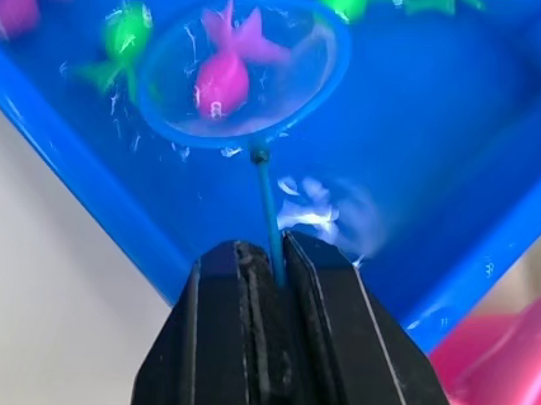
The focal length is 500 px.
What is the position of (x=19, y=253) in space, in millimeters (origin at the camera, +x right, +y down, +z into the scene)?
(-103, 21, 196)

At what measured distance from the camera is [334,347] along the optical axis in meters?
0.062

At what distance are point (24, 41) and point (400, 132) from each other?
15.7 centimetres

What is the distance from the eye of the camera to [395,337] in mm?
66

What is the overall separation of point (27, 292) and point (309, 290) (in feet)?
0.531

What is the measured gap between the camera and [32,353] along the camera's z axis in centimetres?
19.0

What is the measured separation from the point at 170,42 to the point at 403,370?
0.157 m

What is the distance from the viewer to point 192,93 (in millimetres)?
176

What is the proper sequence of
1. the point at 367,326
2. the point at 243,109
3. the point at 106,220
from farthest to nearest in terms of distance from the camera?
the point at 243,109, the point at 106,220, the point at 367,326

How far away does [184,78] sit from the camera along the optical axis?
0.179 meters

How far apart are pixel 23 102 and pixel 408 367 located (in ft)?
0.366

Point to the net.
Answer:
(243, 66)

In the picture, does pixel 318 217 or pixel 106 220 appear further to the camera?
pixel 318 217

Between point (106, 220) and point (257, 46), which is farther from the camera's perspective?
point (257, 46)

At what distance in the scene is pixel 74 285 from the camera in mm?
196

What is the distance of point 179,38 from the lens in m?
0.186

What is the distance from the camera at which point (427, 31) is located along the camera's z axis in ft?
0.724

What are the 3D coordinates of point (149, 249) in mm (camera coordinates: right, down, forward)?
(-29, 11, 116)
